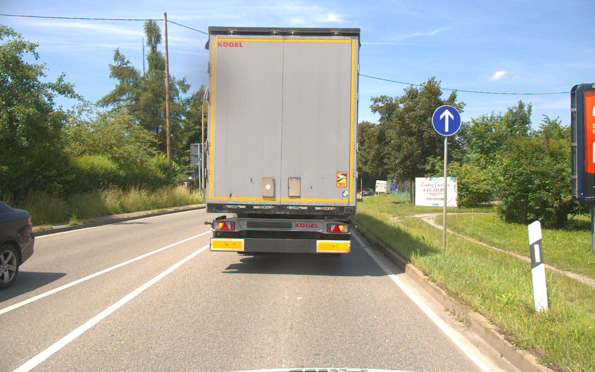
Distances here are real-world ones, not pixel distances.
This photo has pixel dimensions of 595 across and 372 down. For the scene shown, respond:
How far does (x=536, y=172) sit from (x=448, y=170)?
697 inches

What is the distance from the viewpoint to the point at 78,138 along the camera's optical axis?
2552 cm

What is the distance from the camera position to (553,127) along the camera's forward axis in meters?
17.8

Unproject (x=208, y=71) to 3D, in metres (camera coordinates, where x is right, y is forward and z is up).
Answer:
(-1.56, 8.29, 1.77)

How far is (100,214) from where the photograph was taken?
66.5 ft

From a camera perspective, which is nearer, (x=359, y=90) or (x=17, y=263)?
(x=17, y=263)

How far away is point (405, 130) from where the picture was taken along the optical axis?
35.5 m

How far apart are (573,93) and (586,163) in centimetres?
174

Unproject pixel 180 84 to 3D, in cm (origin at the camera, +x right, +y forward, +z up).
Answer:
(-1029, 4211, 792)

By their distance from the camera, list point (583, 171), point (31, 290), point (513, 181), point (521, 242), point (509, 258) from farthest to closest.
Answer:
point (513, 181), point (521, 242), point (583, 171), point (509, 258), point (31, 290)

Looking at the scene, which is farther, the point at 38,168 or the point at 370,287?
the point at 38,168

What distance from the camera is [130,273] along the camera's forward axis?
835 centimetres

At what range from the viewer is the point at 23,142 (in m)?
15.6

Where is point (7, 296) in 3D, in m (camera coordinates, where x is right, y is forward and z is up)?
(-3.91, 6.64, -1.43)

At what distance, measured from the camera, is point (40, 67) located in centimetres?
1884

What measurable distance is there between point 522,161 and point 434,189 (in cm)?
1354

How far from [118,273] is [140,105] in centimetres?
3073

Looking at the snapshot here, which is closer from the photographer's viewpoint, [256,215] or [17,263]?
[17,263]

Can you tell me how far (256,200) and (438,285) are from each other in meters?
3.16

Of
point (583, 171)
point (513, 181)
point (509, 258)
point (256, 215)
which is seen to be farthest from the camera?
point (513, 181)

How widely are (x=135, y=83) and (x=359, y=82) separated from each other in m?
34.4

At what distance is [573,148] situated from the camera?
12.7 meters

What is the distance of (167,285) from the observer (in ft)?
24.8
